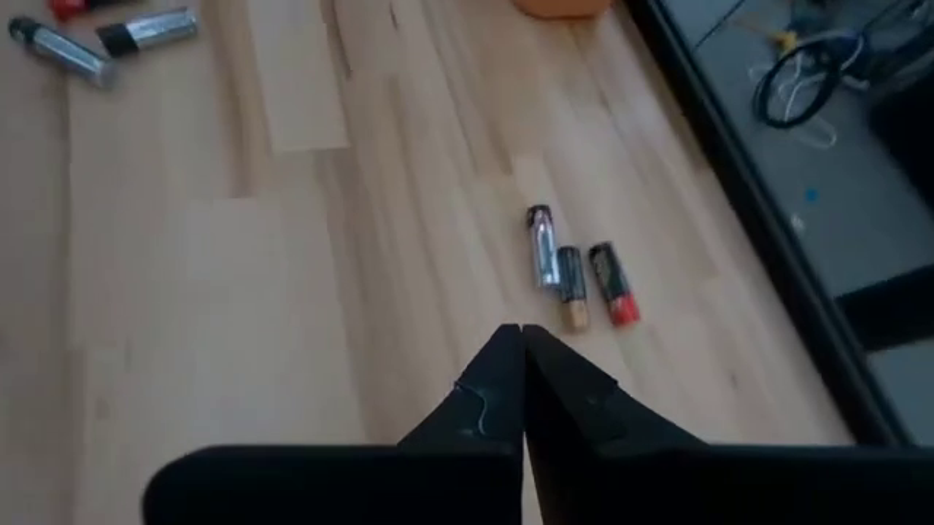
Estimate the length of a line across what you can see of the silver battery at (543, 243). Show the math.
True span ≈ 4.9 cm
Edge pixels: (538, 206), (550, 288)
Apparent span = sqrt((550 - 538)^2 + (288 - 206)^2) = 83 px
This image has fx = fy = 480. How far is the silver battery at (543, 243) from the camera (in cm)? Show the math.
Distance = focal length * true span / apparent span = 480 * 4.9 / 83 = 28.3 cm
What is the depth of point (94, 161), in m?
0.232
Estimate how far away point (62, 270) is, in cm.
20.9
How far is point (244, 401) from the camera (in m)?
0.208
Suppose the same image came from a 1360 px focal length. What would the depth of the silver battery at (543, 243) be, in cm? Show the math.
Distance = focal length * true span / apparent span = 1360 * 4.9 / 83 = 80.3 cm
